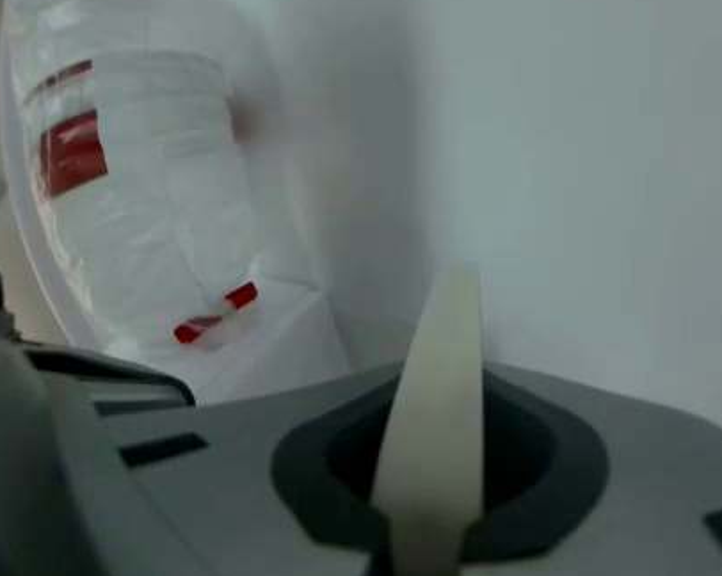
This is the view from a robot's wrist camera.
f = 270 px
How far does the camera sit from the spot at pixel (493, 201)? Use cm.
Depth: 24.5 centimeters.
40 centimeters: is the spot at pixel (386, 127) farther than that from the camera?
No
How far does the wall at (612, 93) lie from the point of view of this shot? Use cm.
Roughly 13.1 centimeters.
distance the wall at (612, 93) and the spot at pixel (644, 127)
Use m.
It's about 0.049 meters.
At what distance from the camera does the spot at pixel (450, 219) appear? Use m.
That's 0.277 meters.
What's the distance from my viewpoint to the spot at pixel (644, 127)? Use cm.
Estimated at 13.0 centimeters.
